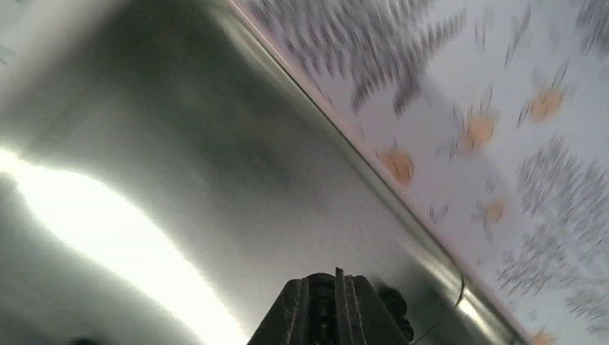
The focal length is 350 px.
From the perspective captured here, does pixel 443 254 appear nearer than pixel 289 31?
No

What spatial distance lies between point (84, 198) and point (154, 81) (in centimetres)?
5.6

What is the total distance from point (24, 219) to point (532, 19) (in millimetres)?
229

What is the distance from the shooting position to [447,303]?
0.575 feet

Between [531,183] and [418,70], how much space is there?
8.2 cm

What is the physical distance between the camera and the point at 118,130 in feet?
0.46

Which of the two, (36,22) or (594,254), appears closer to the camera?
(36,22)

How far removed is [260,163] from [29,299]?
11.4 cm

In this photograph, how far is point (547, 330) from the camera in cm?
18.8

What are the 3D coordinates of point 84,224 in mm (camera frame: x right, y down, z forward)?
(-91, 21, 148)

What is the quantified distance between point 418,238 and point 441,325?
5.3 centimetres

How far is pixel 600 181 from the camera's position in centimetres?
16.9

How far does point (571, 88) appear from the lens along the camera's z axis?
156 mm

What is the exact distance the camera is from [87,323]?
15.8 centimetres

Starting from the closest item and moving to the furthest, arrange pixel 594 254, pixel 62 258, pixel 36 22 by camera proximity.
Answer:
pixel 36 22
pixel 62 258
pixel 594 254

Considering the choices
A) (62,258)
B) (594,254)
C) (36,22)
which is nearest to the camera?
(36,22)

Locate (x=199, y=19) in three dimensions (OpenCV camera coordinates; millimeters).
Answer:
(-40, -58, 135)

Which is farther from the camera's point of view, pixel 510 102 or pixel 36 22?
pixel 510 102

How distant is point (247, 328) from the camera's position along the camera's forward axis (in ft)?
0.55

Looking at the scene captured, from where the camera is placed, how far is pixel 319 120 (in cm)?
14.8

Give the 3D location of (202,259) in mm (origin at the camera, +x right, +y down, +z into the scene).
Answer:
(-45, 39, 156)

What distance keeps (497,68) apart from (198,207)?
145mm

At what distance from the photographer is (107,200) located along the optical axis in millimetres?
146
